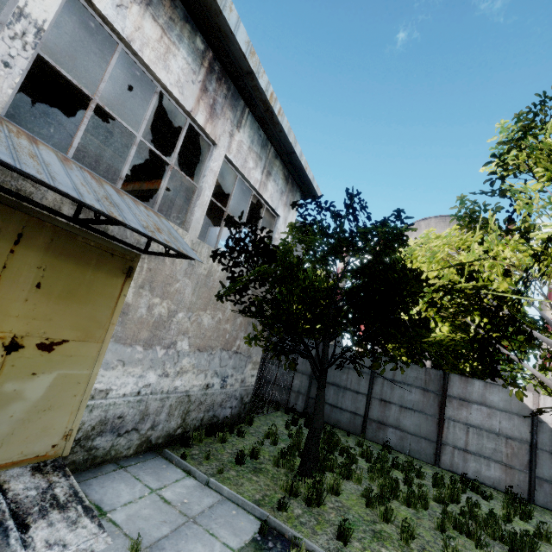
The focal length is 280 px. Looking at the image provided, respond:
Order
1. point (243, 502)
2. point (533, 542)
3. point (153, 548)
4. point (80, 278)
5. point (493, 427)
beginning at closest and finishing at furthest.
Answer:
1. point (153, 548)
2. point (80, 278)
3. point (243, 502)
4. point (533, 542)
5. point (493, 427)

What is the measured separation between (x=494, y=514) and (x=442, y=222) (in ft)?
256

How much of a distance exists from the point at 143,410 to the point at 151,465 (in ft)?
3.88

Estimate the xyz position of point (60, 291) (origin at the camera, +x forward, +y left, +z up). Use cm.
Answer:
(470, 367, -26)

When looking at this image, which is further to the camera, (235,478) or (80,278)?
(235,478)

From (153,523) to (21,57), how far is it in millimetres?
7448

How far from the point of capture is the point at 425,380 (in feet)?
39.4

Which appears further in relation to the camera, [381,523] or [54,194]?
[381,523]

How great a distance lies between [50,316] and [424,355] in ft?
24.4

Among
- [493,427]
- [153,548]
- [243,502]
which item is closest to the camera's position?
[153,548]

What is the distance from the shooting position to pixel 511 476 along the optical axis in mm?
10109

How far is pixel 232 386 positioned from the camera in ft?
31.2

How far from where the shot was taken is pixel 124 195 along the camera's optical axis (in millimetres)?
5203

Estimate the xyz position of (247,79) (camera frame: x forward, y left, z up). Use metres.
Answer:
(7.71, 0.78, 5.48)

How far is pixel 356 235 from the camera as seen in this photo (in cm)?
716

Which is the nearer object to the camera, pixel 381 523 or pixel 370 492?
pixel 381 523

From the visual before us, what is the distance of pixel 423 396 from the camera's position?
39.0 feet

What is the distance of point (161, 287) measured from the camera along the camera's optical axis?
6.52 m

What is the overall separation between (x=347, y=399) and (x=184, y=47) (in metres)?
14.2

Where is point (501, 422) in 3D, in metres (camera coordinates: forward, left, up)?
(10.66, -8.71, -5.65)

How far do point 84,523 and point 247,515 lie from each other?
2770 mm

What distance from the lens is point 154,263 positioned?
628 cm

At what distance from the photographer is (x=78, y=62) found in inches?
341
